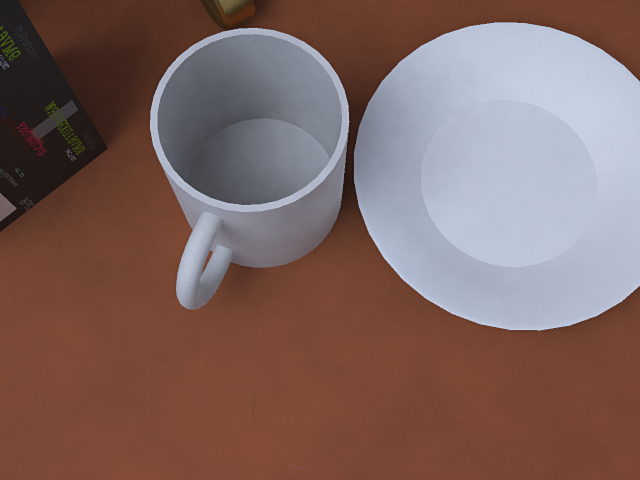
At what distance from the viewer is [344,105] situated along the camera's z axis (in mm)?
369

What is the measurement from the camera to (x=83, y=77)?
0.474 metres

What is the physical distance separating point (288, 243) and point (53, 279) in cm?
12.5

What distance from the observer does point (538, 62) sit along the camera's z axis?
463 mm

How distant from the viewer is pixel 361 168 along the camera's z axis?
43.7 cm

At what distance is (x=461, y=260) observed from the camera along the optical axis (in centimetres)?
44.1

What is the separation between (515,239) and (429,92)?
0.292ft

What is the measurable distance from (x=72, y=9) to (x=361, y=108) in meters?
0.170

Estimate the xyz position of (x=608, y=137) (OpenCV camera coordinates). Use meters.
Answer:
(0.150, -0.053, 0.457)

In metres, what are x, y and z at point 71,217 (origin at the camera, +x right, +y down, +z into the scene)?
(-0.128, -0.012, 0.452)

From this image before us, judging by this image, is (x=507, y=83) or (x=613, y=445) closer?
(x=613, y=445)

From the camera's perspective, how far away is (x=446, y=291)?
42.4 cm

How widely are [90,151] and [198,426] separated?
15.1 cm

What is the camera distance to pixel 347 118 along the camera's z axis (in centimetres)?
36.7

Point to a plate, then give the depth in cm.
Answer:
(506, 175), 45.6 cm

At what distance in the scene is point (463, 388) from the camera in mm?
430
